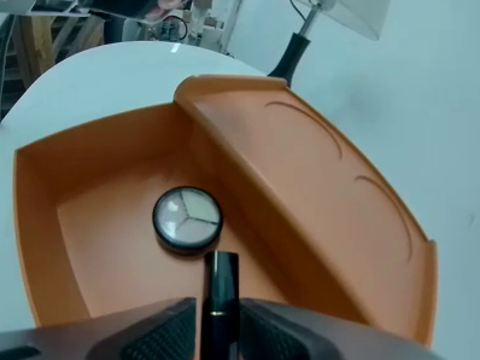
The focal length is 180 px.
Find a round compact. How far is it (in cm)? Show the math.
Location: (186, 215)
Edge pixels: (153, 220), (222, 220)
Size in pixels = 222 - 153 = 69 px
True size: about 4.8 cm
Depth = focal length * true size / size in pixels = 180 * 4.8 / 69 = 12.5 cm
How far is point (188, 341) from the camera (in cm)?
9.7
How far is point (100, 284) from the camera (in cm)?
9.9
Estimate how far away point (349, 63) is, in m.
0.289
